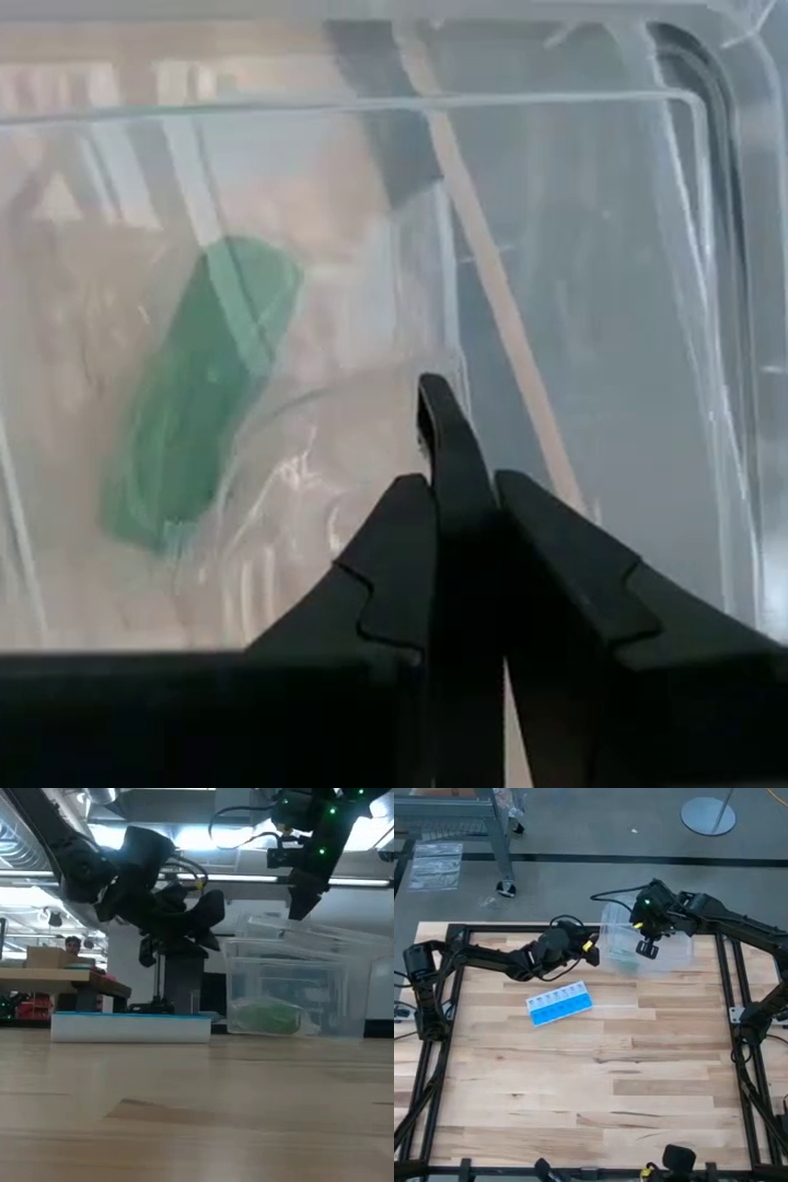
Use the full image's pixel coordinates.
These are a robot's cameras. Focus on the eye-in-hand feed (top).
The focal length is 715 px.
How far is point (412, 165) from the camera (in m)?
0.313
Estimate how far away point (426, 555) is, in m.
0.076
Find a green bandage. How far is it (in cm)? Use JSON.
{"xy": [199, 394], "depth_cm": 29.1}
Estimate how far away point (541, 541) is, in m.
0.079
